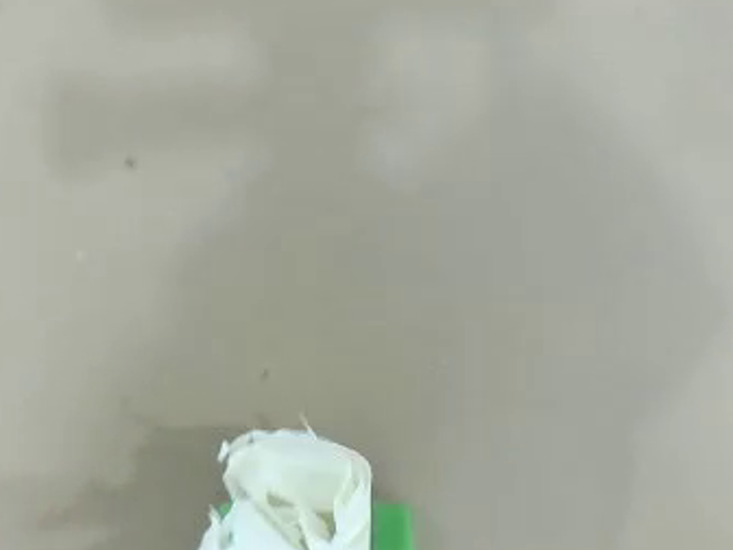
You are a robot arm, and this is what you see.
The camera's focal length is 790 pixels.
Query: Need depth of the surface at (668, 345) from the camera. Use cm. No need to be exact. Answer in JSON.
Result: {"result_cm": 15}
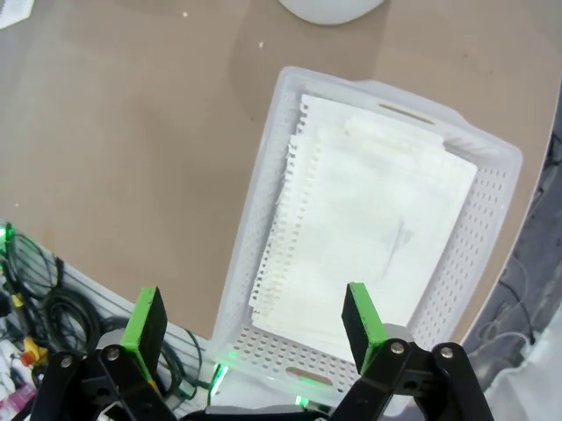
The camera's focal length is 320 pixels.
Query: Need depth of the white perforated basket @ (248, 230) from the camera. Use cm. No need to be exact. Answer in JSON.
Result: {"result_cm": 28}
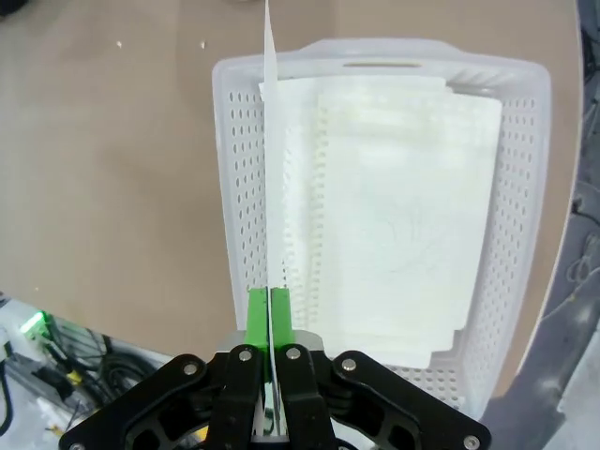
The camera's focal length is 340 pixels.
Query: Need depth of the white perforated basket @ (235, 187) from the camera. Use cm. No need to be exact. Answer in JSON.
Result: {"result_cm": 23}
